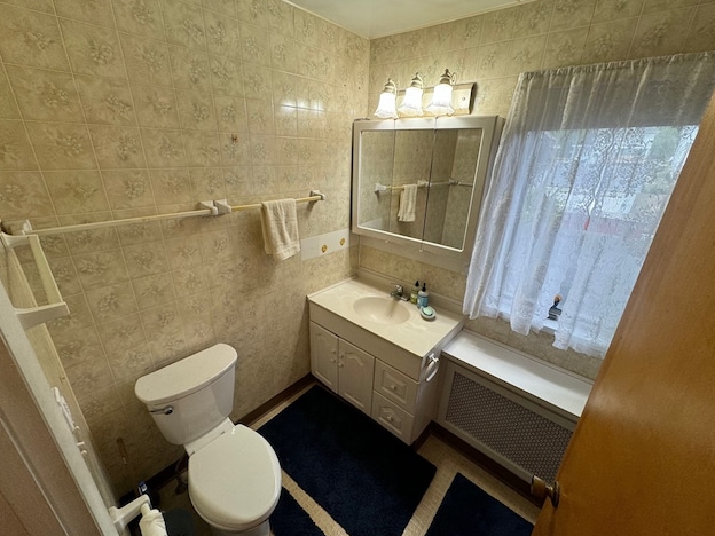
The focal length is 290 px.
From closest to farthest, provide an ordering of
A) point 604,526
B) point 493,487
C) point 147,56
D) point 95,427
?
point 604,526 → point 147,56 → point 95,427 → point 493,487

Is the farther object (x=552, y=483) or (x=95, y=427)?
(x=95, y=427)

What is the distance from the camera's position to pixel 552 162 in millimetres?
1235

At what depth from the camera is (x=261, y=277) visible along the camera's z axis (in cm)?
166

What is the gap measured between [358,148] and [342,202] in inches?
14.0

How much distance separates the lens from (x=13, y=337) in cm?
34

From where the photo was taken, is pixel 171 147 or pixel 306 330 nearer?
pixel 171 147

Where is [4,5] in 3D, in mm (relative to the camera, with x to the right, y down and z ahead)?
(-980, -730, 805)

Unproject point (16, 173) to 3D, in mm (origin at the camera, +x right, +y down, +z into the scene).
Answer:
(-1059, -294, 905)

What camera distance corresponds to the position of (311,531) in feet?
4.60

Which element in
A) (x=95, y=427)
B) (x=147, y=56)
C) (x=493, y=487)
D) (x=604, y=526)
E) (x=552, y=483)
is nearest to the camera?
(x=604, y=526)

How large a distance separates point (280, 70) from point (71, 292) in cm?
130

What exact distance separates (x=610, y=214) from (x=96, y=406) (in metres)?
2.25

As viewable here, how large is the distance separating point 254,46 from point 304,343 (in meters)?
1.72

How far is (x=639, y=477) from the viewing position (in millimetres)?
434

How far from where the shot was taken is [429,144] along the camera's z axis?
1.65 m

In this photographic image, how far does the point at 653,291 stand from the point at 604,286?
82 centimetres

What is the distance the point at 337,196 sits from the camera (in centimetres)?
191

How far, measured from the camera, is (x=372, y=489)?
1.57 meters

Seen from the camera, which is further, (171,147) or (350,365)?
(350,365)

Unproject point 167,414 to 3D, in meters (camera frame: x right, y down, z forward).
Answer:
(-0.82, 0.63, 1.27)

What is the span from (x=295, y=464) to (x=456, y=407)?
996 mm

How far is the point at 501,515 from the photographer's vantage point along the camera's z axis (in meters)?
1.48
